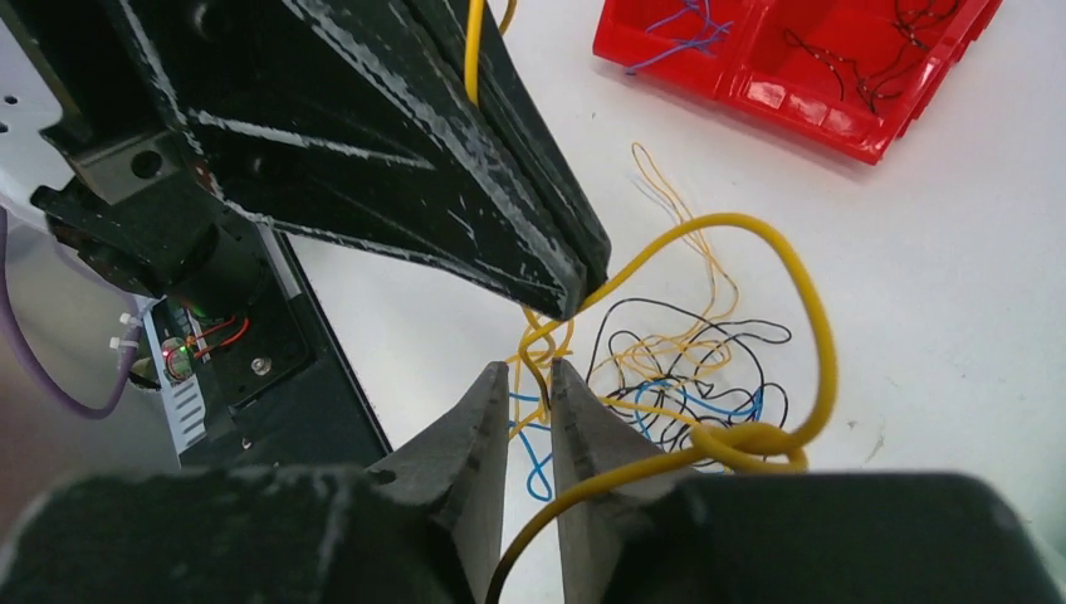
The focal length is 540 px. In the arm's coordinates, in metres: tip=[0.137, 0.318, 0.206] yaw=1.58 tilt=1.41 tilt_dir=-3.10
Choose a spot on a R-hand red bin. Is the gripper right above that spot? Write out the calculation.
R-hand red bin: at (827, 66)
Going straight down, the gripper lands at: (529, 371)
Error right in the picture: about 0.202 m
Error up in the picture: about 0.319 m
Picture right, in the arm's axes = (cos(yaw), sin(yaw)) = (cos(1.58), sin(1.58)) = (-0.009, 1.000)
Picture up, in the arm's axes = (-sin(yaw), cos(yaw)) = (-1.000, -0.009)
Move = error right * picture right + error up * picture up = 0.202 * (-0.009, 1.000) + 0.319 * (-1.000, -0.009) = (-0.321, 0.199) m
Goal = tip + move = (0.137, 0.318) + (-0.321, 0.199) = (-0.184, 0.517) m
Distance to move = sqrt((-0.321)^2 + 0.199^2) = 0.378 m
Lined up (within 0.02 m)? 0.378 >= 0.02, so no
